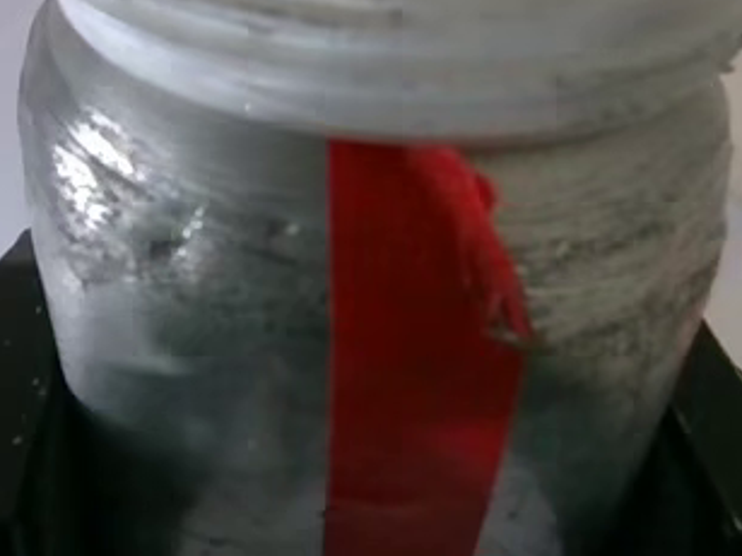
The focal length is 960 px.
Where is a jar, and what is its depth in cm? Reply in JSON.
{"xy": [208, 66], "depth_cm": 5.2}
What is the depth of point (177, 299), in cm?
5.6
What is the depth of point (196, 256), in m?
0.055
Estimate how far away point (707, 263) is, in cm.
6.1
